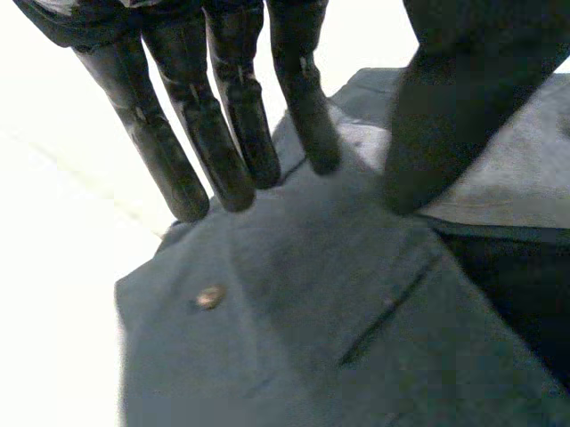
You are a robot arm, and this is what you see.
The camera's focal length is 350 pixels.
Estimate the true distance between point (297, 258) and the small round button at (210, 296). (Unit: inches) Answer in a sentence.
The direct distance between point (297, 258) and the small round button at (210, 296) works out to 2.2 in.
Estimate the true distance between point (64, 187) and point (289, 243). (Unit: inches) Answer in a sentence.
The direct distance between point (64, 187) and point (289, 243) works out to 14.6 in.
Estimate the true distance between point (26, 177) and point (278, 244). (Unit: inches) Answer in a sentence.
The direct distance between point (26, 177) and point (278, 244) works out to 14.4 in.
Estimate the true distance between point (99, 213) and point (369, 45). (Unit: inches) Answer in a sentence.
The direct distance between point (99, 213) and point (369, 45) works out to 17.6 in.
How far into the scene is the small round button at (210, 296), counting from the camera? (Unit: inches) Answer in a sentence.
Looking through the camera, the small round button at (210, 296) is about 7.8 in away.
Tell me how far into the scene point (289, 243) sits, measured from the camera. (Unit: inches) Answer in a sentence.
From the look of it, point (289, 243) is 7.5 in from the camera.
